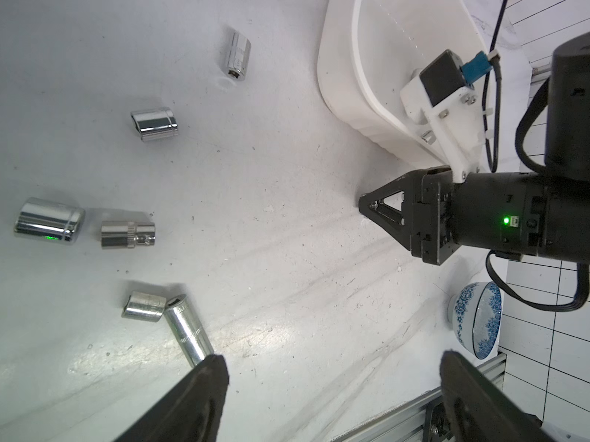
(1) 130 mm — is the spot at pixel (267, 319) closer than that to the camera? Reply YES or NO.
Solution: NO.
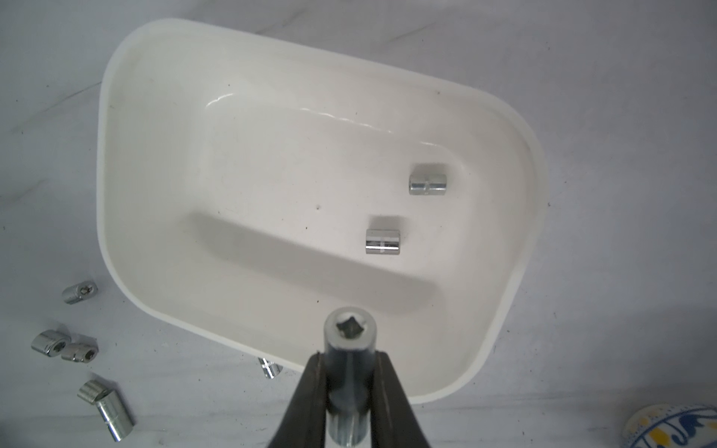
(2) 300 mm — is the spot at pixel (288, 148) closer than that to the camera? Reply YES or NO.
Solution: YES.
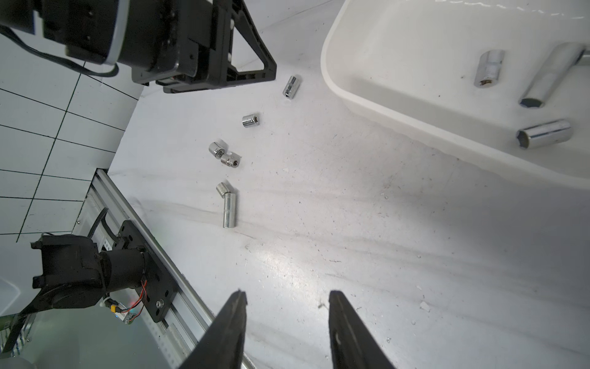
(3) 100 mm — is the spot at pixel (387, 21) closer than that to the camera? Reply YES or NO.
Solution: NO.
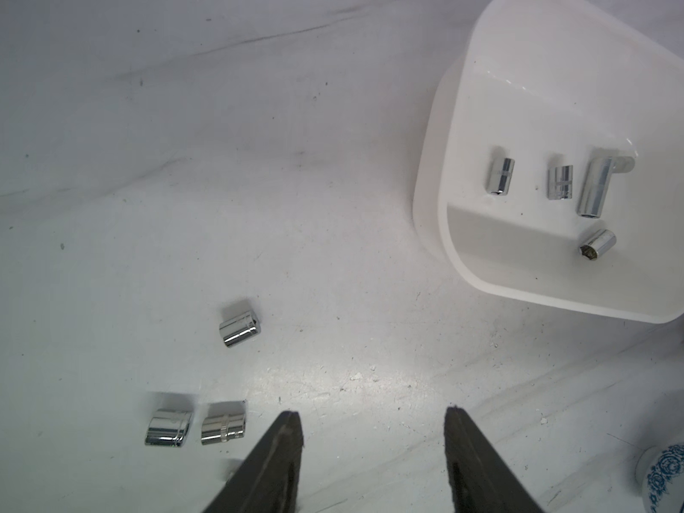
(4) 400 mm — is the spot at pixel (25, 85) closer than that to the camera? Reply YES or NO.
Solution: YES.
